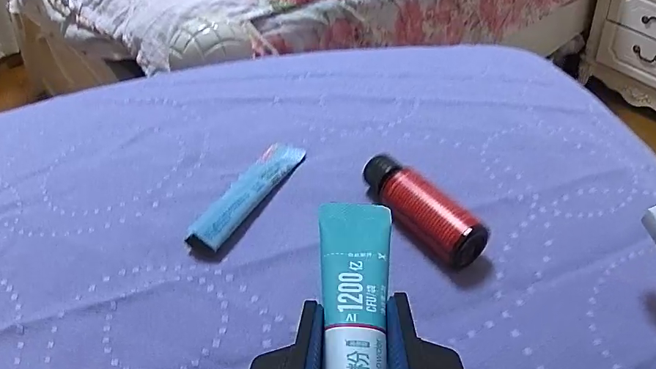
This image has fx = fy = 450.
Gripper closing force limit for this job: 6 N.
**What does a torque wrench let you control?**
How tightly a fastener is turned

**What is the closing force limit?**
The gripper closing force limit is 6 N.

**Estimate the camera's range to the red bottle located at column 424, row 213. Use millimetres. Format: JSON**
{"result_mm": 198}

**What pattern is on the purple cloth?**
The purple cloth has curving lines of small pale dots.

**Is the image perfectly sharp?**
No, the image looks somewhat soft and blurry.

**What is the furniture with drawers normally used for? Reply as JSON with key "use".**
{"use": "storing things"}

